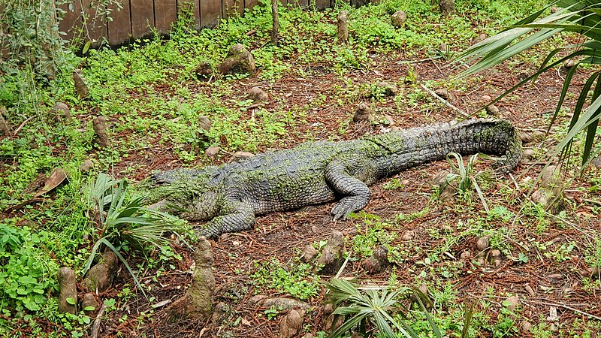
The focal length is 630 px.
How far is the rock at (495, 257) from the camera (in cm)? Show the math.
Opposite edges: (494, 249), (497, 266)
Physical size ≈ 11.2 cm
Size in pixels = √((497 - 494)² + (266 - 249)²) = 17 px
Depth = focal length × physical size / size in pixels = 630 × 11.2 / 17 = 415.1 cm
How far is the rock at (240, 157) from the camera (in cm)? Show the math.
Opposite edges: (228, 162), (252, 153)
Physical size ≈ 22.6 cm
Size in pixels = √((252 - 228)² + (162 - 153)²) = 26 px
Depth = focal length × physical size / size in pixels = 630 × 22.6 / 26 = 547.6 cm
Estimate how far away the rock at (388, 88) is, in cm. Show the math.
Opposite edges: (377, 82), (396, 94)
Physical size ≈ 23.5 cm
Size in pixels = √((396 - 377)² + (94 - 82)²) = 22 px
Depth = focal length × physical size / size in pixels = 630 × 23.5 / 22 = 673.0 cm
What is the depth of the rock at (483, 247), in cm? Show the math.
Opposite edges: (482, 236), (482, 256)
Physical size ≈ 12.9 cm
Size in pixels = 256 - 236 = 20 px
Depth = focal length × physical size / size in pixels = 630 × 12.9 / 20 = 406.4 cm
